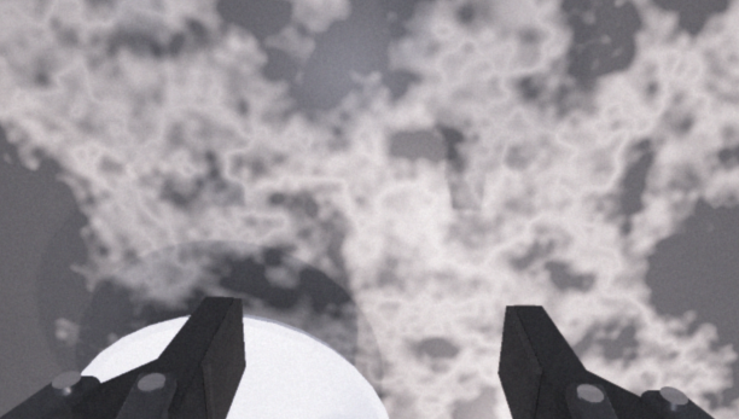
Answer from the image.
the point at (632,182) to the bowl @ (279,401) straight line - 14.9 cm
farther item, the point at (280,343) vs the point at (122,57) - the point at (280,343)
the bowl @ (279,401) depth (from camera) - 19.7 cm
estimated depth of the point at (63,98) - 15.7 cm
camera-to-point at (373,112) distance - 15.8 cm
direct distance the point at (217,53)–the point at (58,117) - 5.6 cm
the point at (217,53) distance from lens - 15.1 cm
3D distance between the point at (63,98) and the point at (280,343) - 10.8 cm
